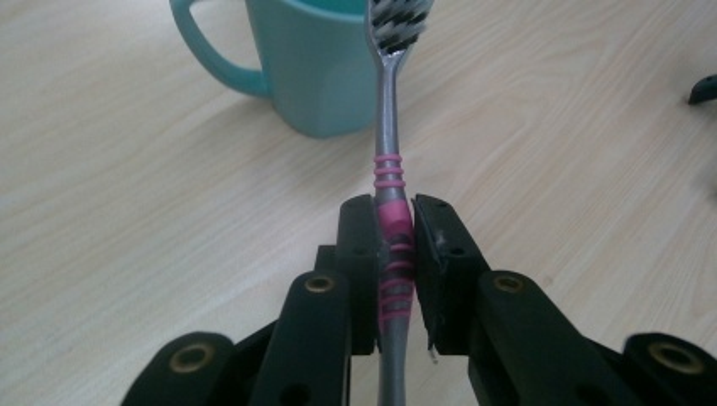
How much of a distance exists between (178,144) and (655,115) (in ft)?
1.145

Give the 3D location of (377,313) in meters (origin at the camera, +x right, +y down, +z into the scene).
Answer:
(0.004, 0.024, 0.080)

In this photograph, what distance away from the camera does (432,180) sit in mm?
233

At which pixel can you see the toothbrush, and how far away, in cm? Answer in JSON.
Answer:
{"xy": [389, 181], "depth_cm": 10.7}

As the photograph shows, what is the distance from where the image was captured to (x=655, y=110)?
0.950 feet

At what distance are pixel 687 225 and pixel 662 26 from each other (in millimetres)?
195

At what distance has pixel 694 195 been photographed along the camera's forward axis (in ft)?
0.873

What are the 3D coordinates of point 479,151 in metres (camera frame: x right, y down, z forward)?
(0.081, -0.035, 0.247)

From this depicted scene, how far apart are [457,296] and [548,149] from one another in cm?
22.1

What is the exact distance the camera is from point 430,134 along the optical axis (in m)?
0.245

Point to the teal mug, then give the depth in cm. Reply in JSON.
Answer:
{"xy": [322, 68], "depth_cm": 16.2}

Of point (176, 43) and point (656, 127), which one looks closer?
point (176, 43)

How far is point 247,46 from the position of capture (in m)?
0.246

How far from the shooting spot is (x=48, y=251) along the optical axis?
7.15 inches

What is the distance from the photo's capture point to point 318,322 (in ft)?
0.202

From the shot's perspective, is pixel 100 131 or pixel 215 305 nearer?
pixel 215 305

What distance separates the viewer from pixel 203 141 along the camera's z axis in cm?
21.6

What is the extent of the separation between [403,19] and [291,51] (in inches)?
2.58

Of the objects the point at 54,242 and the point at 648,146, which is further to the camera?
the point at 648,146
